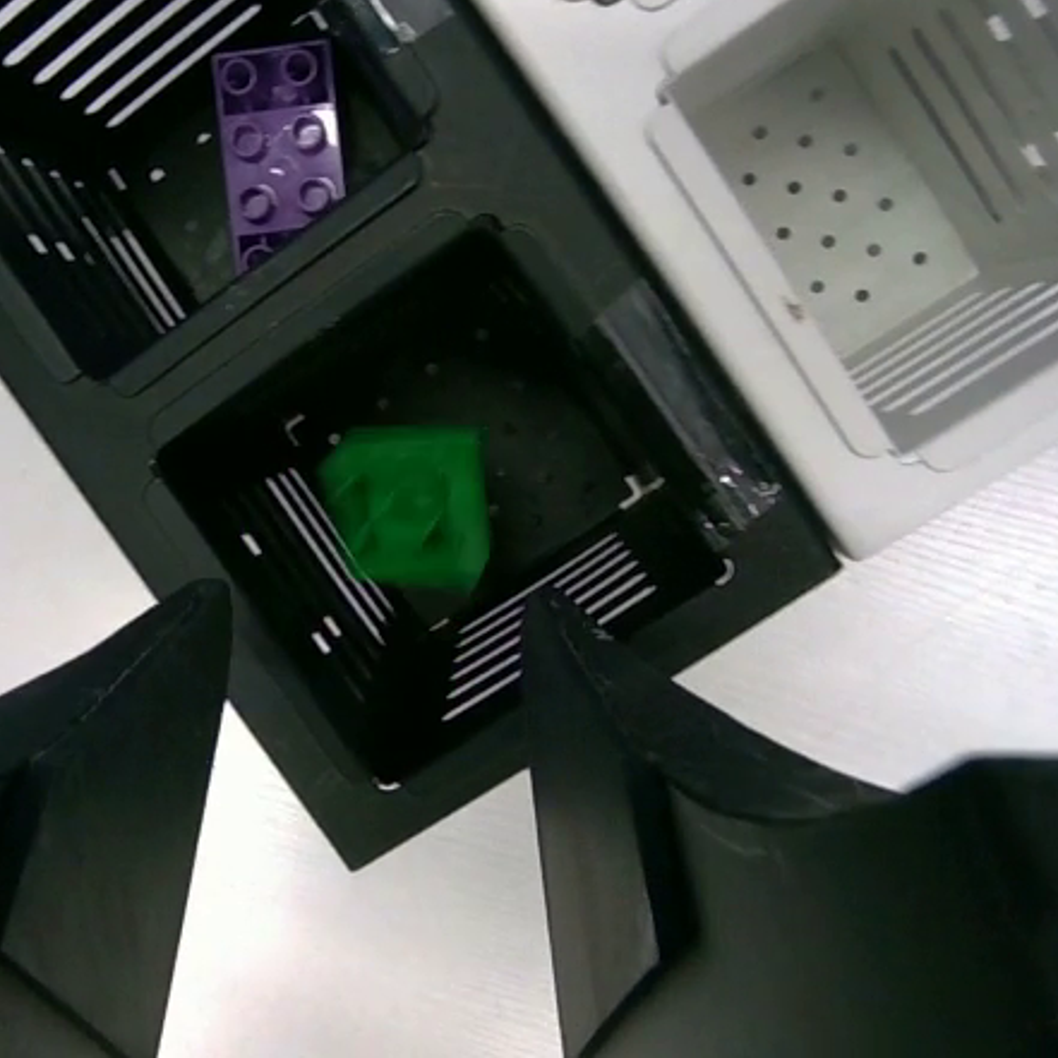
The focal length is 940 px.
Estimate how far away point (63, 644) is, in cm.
31.7
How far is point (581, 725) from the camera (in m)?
0.099
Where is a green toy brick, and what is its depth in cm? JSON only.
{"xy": [406, 507], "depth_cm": 24.6}
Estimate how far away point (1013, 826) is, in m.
0.034
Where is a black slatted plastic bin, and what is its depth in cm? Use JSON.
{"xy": [337, 800], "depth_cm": 17.5}
